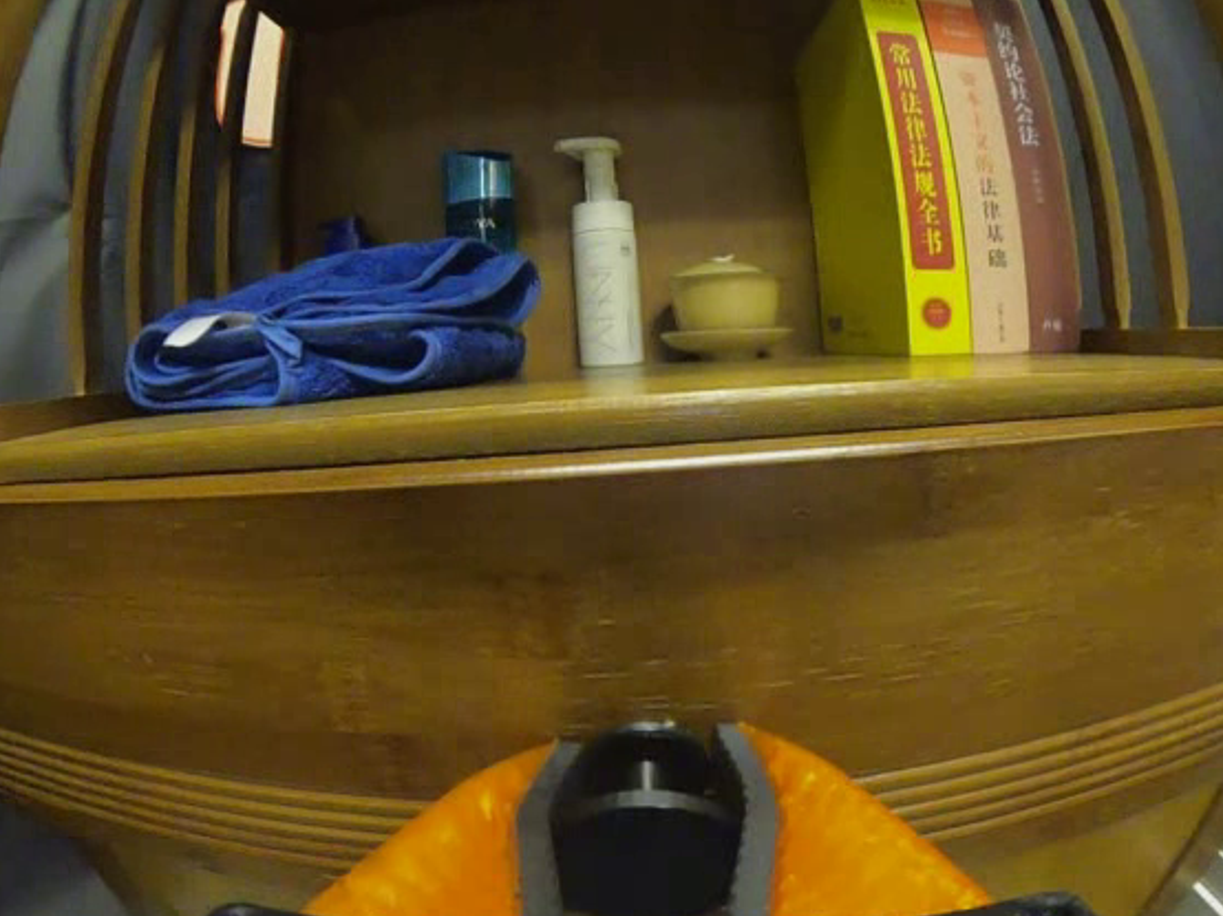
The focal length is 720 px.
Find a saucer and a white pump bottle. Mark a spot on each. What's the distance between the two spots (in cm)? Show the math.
Saucer: at (707, 341), depth ~ 43.6 cm
White pump bottle: at (608, 274), depth ~ 47.1 cm
Difference across the image ~ 8.7 cm
Depth difference = 47.1 - 43.6 = 3.5 cm
Straight-line distance = sqrt(difference across the image**2 + depth difference**2) = sqrt(8.7**2 + 3.5**2) = 9.4 cm
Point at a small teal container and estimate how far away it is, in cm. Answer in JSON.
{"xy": [482, 171], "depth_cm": 47.0}
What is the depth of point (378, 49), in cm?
48.0
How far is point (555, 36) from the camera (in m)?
0.484
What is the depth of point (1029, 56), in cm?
34.5
